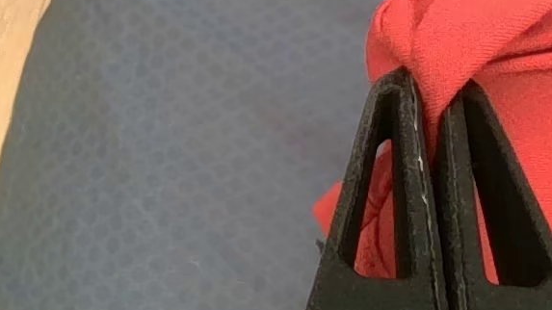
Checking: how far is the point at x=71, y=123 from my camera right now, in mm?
Its depth is about 275 mm.
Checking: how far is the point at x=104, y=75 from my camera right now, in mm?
Its depth is about 275 mm.
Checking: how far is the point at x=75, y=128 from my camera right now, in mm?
Its depth is about 273 mm.
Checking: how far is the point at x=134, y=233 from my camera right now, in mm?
Its depth is about 257 mm.
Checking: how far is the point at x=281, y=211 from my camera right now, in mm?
Its depth is about 252 mm.
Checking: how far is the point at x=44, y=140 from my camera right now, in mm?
Its depth is about 277 mm.
